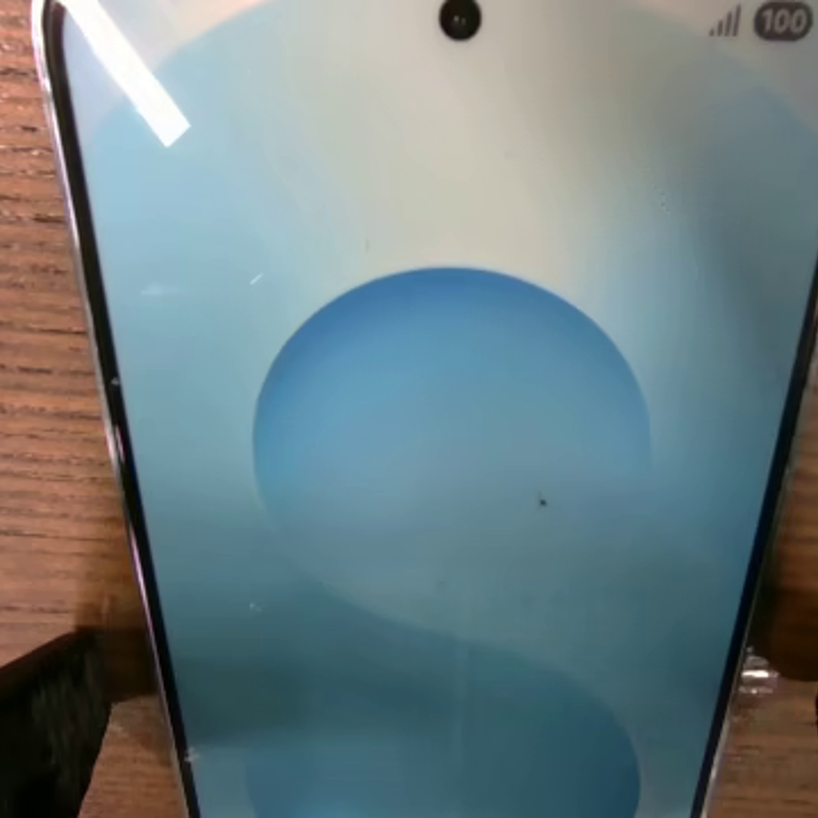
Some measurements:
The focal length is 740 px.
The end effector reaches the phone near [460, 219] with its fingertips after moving 0.0 cm left, 5.7 cm up and 0.3 cm forward.
